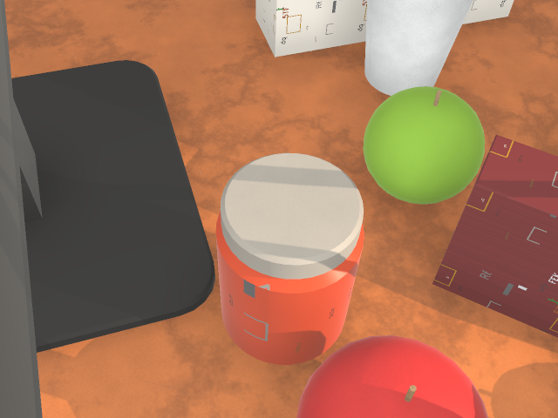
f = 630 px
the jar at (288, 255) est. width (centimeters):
6.4
